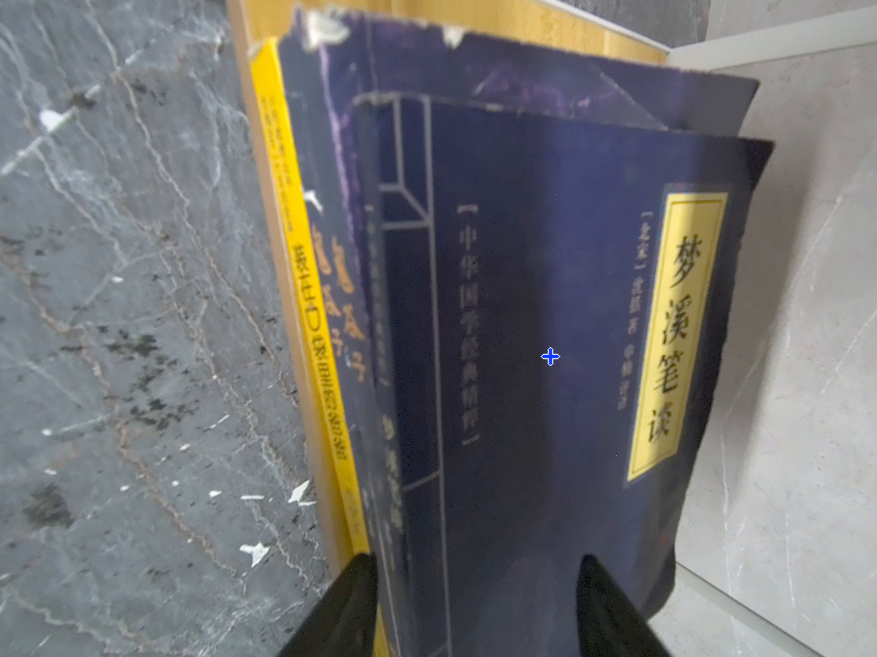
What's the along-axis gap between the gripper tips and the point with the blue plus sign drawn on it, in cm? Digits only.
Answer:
2.8
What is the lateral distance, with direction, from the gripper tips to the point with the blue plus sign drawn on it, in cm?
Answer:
right: 1.7
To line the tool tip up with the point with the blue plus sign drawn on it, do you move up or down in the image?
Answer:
up
